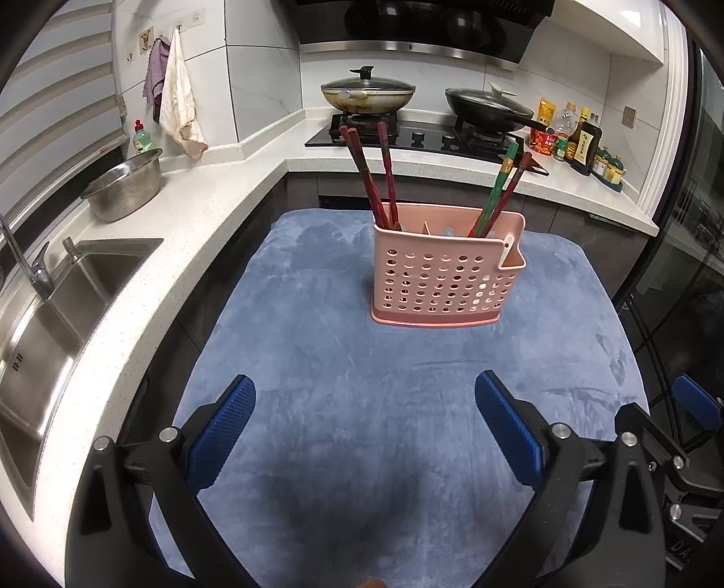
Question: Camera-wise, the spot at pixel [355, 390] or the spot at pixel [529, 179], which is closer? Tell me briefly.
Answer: The spot at pixel [355, 390] is closer.

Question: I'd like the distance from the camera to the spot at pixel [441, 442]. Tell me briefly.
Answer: Close to 10.3 in.

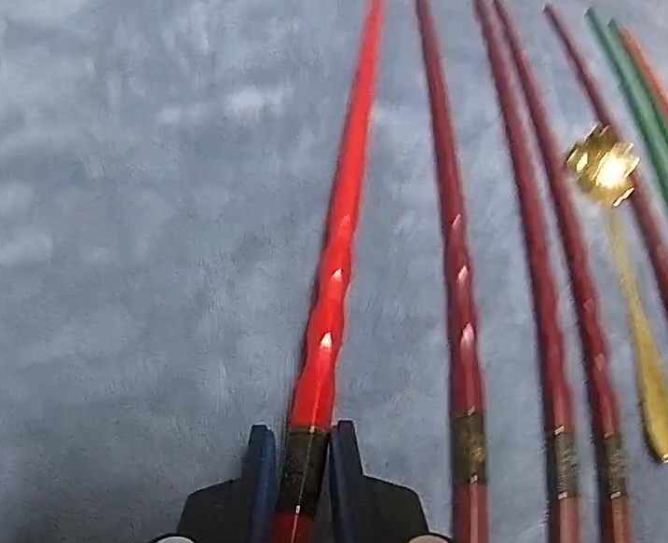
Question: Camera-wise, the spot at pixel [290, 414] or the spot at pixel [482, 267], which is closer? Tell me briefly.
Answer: The spot at pixel [290, 414] is closer.

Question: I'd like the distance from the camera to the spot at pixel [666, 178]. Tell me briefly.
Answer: Close to 8.1 in.

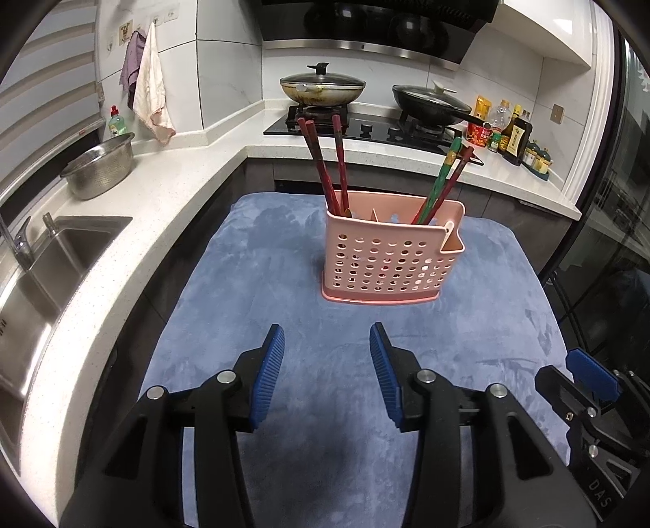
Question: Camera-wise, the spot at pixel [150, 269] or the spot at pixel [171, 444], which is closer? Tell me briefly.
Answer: The spot at pixel [171, 444] is closer.

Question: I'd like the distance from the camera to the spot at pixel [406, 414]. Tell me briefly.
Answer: Close to 2.5 in.

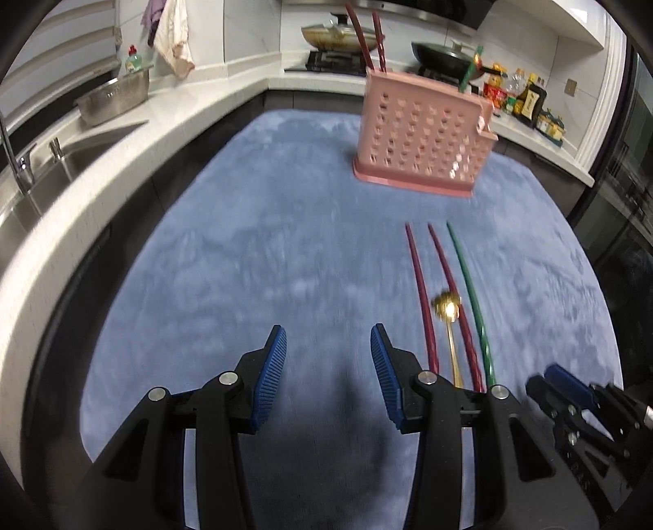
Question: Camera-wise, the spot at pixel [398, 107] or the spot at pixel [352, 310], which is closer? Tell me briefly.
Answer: The spot at pixel [352, 310] is closer.

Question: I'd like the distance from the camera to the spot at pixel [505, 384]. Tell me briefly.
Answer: Close to 6.5 in.

